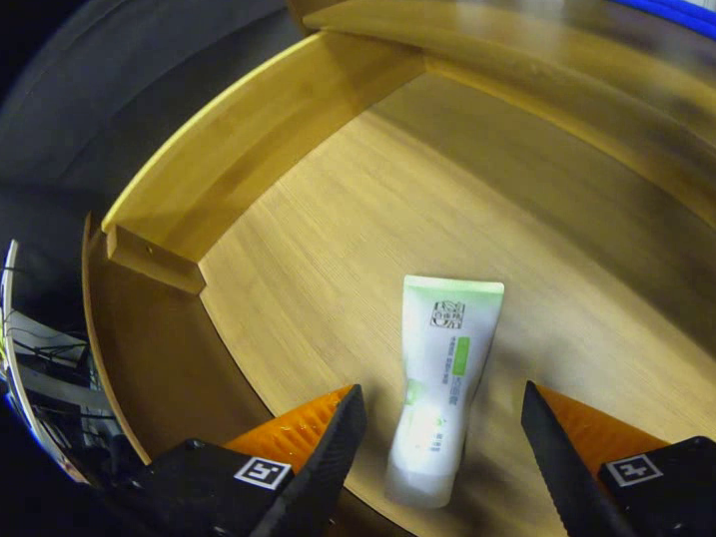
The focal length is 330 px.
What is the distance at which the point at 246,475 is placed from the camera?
0.073 meters

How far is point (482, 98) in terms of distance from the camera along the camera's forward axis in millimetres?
232

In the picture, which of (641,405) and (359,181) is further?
(359,181)

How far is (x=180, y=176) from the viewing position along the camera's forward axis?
0.692 feet

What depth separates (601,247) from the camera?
0.514 ft

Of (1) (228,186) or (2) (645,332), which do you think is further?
(1) (228,186)

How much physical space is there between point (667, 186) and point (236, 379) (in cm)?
34.1

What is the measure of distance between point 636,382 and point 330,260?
0.213m

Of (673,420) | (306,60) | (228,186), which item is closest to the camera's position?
(673,420)

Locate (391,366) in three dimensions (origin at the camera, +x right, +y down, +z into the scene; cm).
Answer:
(1.7, 6.5, 18.2)

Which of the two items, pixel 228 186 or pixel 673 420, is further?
pixel 228 186

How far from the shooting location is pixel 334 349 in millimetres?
198

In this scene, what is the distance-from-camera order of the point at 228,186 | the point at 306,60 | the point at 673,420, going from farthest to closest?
1. the point at 228,186
2. the point at 306,60
3. the point at 673,420

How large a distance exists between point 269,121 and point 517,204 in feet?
0.638

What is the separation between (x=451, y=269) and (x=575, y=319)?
8.1 cm

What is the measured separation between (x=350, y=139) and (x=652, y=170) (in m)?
0.241

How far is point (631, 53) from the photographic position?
0.220 ft

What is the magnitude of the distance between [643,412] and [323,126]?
33.1 cm

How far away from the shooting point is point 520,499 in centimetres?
12.4

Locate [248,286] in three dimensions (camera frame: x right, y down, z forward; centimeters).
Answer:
(-8.4, 1.6, 24.0)

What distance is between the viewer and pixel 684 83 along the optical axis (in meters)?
0.053

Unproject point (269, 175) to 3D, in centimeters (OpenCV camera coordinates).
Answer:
(-7.9, -8.8, 26.1)

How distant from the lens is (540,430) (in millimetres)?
103
